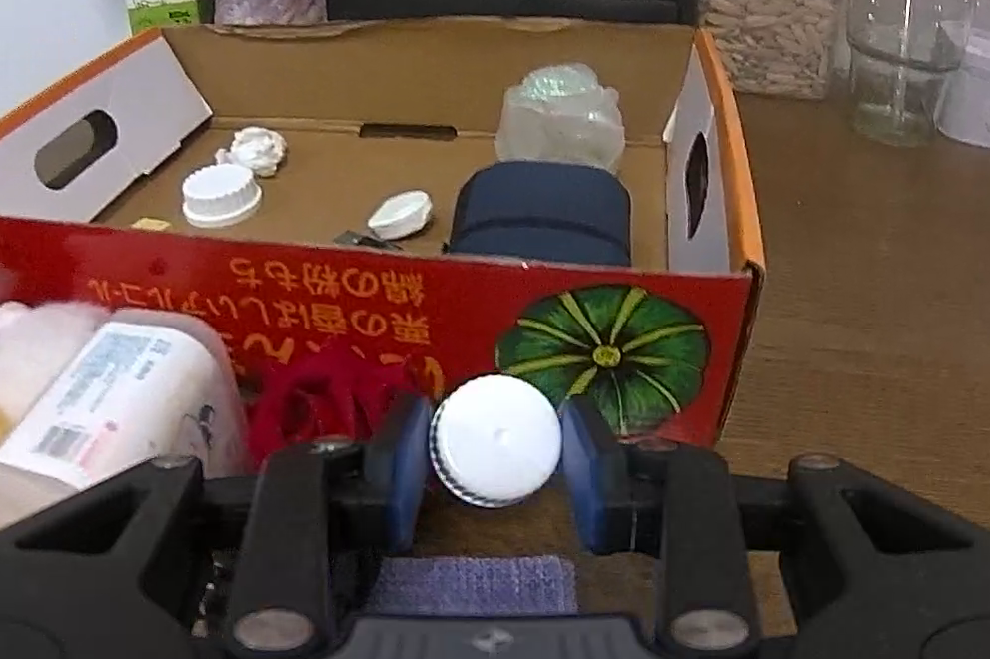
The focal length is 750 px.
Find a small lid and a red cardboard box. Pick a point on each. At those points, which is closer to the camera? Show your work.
Small lid: pixel (407, 212), depth ~ 32.6 cm
Red cardboard box: pixel (656, 342), depth ~ 19.7 cm
Compare the depths: 19.7 < 32.6
Closer to the camera: red cardboard box
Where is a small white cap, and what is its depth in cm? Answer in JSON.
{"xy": [219, 194], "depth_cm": 34.5}
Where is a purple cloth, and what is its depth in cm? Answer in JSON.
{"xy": [512, 581], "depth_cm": 18.0}
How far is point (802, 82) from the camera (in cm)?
47.1
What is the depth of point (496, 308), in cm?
19.9
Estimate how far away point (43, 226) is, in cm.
21.6
